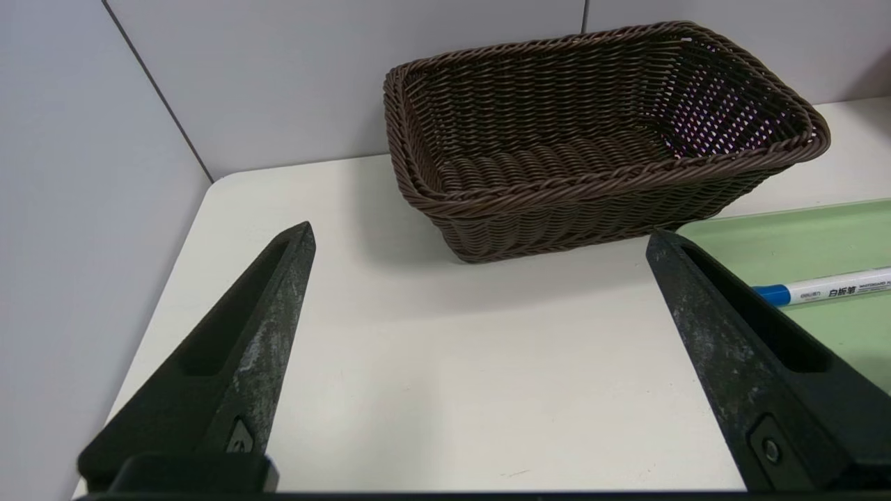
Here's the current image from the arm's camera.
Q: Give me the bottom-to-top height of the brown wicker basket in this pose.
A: ~4.1 inches
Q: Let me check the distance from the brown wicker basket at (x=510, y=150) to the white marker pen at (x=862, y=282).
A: ~11.6 inches
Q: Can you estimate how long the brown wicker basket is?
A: ~11.7 inches
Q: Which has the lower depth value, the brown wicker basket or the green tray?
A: the green tray
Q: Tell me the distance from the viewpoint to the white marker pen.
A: ~12.1 inches
